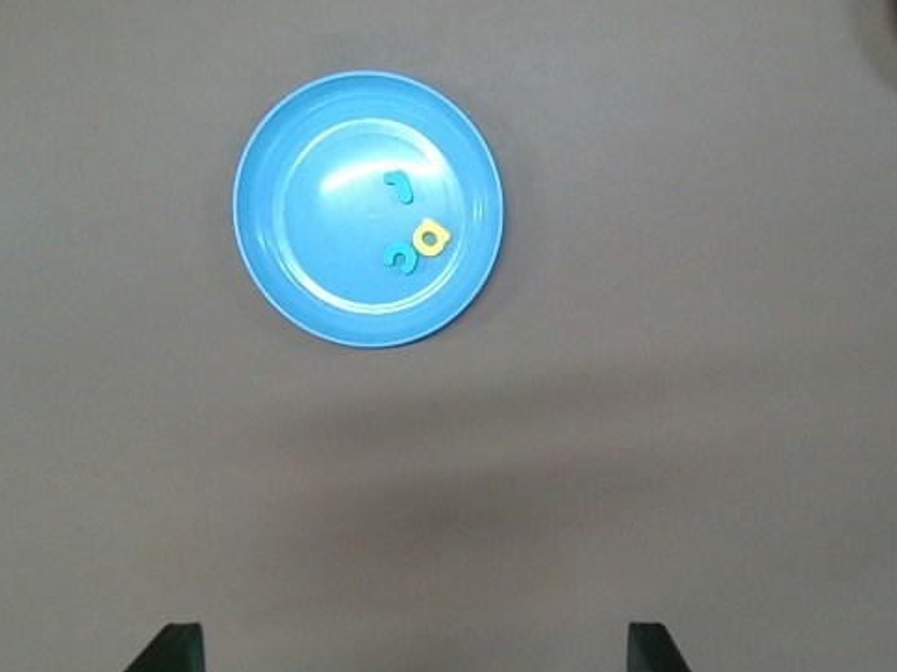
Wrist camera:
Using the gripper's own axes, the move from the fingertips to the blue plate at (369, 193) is 6.1 centimetres to the left, 15.9 centimetres up and 38.9 centimetres forward.
